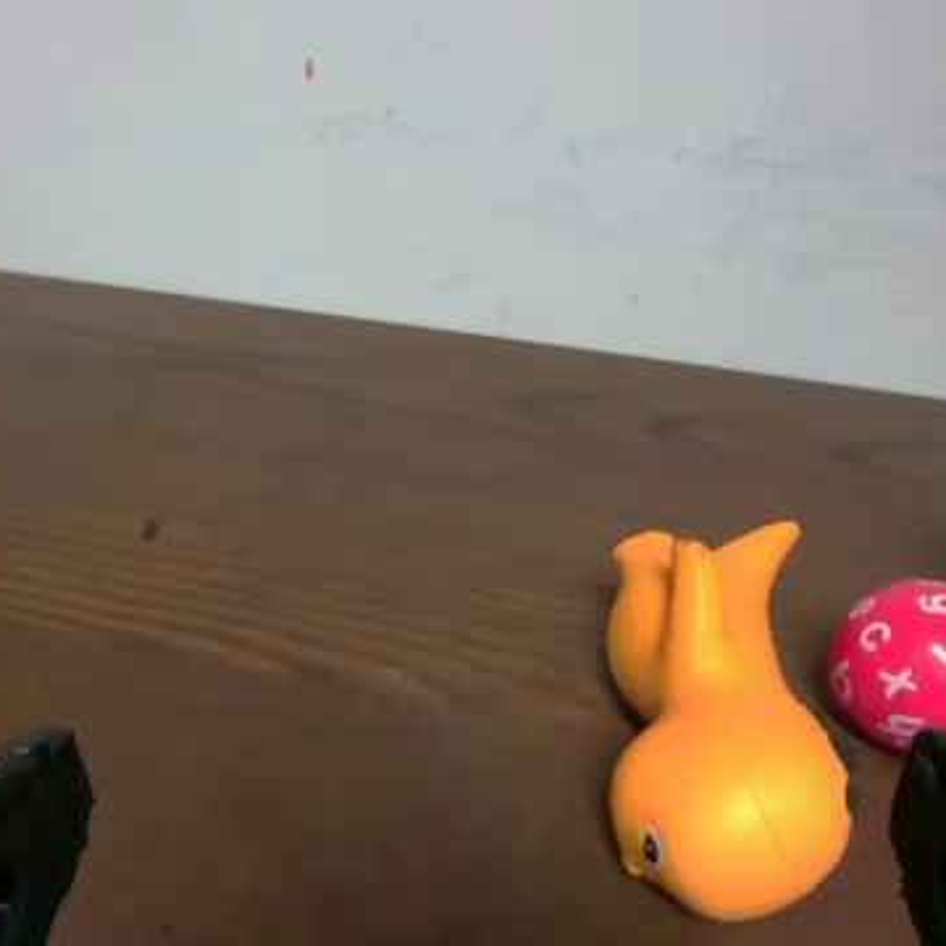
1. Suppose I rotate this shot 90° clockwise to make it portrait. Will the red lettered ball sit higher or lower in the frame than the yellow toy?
Lower.
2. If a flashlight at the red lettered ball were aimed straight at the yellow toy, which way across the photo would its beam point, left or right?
Left.
